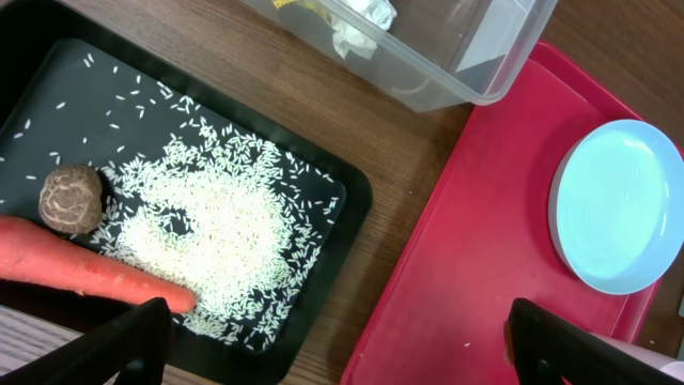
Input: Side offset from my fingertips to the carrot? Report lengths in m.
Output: Left by 0.195 metres
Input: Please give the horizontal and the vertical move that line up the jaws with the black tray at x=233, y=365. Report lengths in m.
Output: Left by 0.088 metres, down by 0.177 metres
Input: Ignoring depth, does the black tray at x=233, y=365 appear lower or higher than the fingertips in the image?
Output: Lower
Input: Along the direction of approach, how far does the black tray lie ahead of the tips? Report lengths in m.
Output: 0.120 metres
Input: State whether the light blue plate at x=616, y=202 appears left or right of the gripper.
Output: Right
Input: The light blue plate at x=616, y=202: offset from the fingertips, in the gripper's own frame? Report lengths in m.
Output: Right by 0.305 metres, down by 0.105 metres, forward by 0.269 metres
